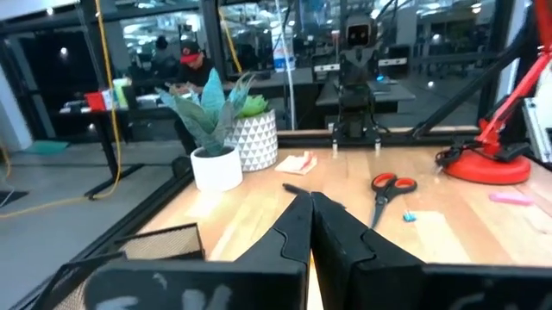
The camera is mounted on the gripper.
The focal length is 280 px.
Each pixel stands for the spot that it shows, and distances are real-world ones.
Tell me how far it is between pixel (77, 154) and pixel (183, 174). ~405.7cm
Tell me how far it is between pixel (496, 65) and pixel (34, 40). ~488.4cm
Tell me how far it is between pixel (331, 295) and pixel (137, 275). ~5.6cm
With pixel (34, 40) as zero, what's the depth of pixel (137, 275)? -354.8cm.
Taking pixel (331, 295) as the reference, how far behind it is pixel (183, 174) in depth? Pixel (183, 174) sits 55.9cm further back.
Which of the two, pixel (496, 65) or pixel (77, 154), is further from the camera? That would be pixel (77, 154).
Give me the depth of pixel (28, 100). The camera is 384.8cm from pixel (28, 100).
